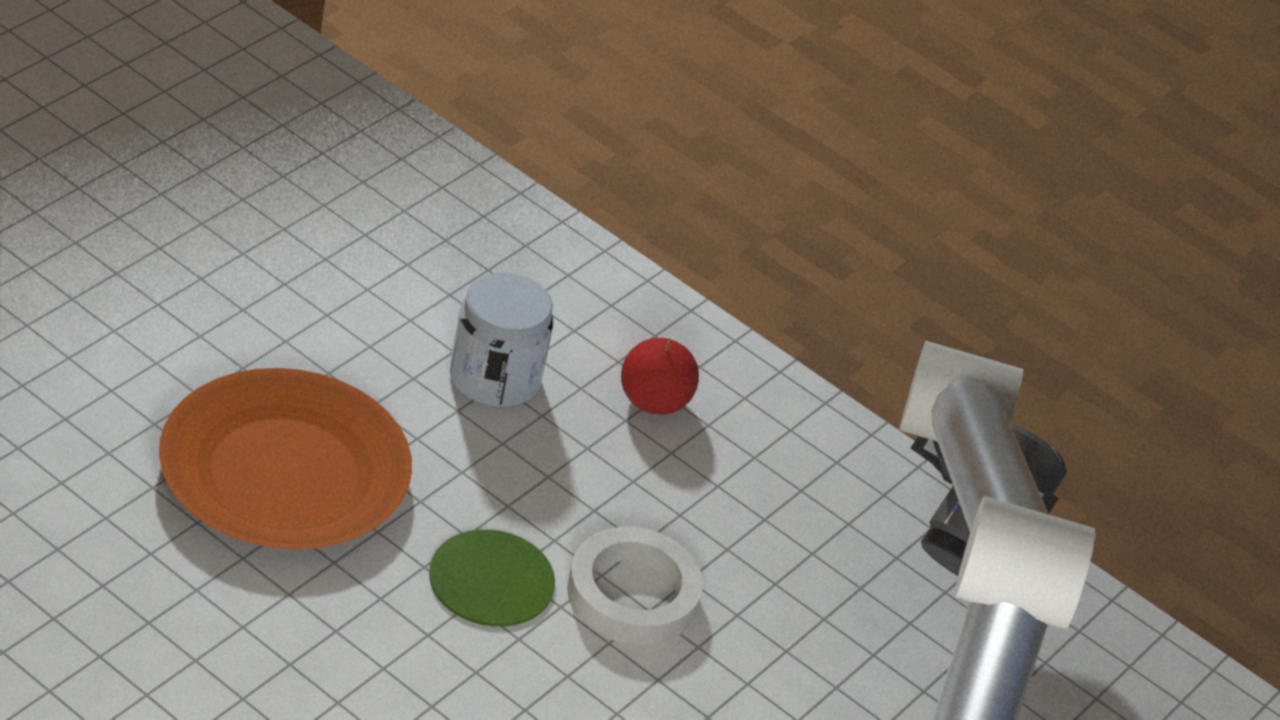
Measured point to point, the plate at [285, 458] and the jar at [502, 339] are 21 centimeters apart.
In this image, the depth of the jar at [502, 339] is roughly 266 centimeters.
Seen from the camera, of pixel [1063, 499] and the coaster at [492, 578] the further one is pixel [1063, 499].
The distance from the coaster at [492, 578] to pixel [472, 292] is 27 centimeters.
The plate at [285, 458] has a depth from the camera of 262 centimeters.
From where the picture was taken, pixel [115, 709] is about 240 centimeters away.
